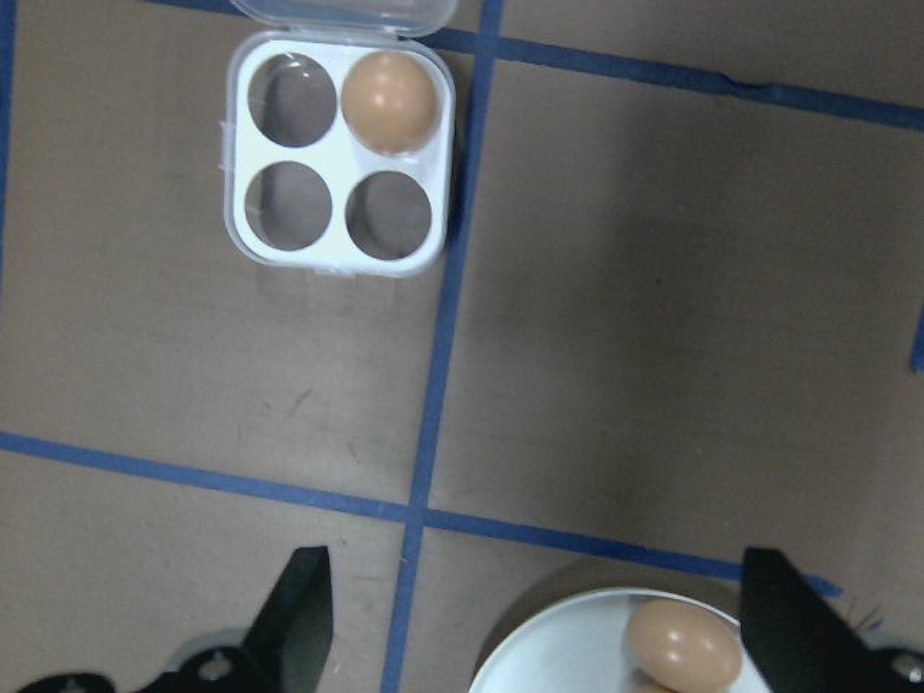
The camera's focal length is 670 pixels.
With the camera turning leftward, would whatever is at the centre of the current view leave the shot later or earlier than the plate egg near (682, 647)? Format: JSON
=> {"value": "later"}
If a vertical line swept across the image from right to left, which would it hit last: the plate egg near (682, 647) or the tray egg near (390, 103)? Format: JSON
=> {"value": "the tray egg"}
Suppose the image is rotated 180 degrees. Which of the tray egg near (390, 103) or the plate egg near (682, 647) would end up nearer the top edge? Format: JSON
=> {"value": "the plate egg"}
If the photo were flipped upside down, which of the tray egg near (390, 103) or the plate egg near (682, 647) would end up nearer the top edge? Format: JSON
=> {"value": "the plate egg"}
